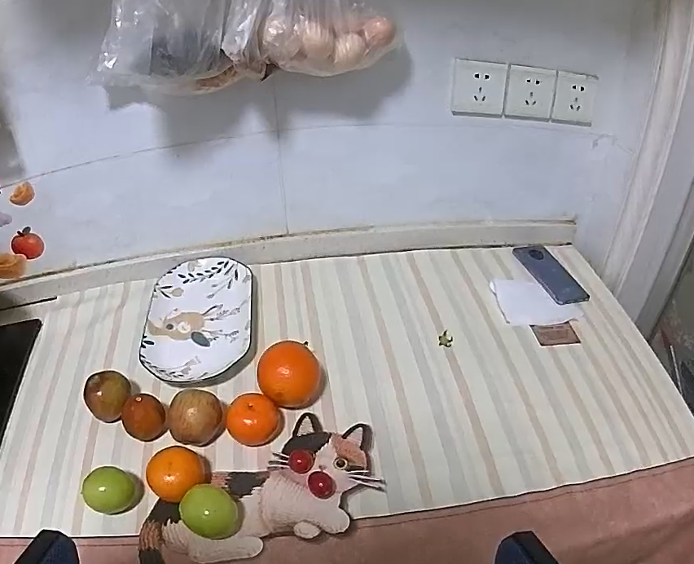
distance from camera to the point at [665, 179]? The camera's distance to the point at [665, 179] comes out to 0.703 m.
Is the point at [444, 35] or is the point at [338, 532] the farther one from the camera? Between the point at [444, 35] and the point at [338, 532], the object deeper in the scene is the point at [444, 35].
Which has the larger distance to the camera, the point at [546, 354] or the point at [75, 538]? Between the point at [546, 354] and the point at [75, 538], the more distant from the lens is the point at [546, 354].
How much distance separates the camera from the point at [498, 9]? The estimated depth of the point at [498, 9] from the camera is 0.647 m.
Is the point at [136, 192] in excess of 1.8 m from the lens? No
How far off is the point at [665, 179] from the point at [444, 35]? distance from the point at [444, 35] to the point at [665, 179] is roughly 0.415 m
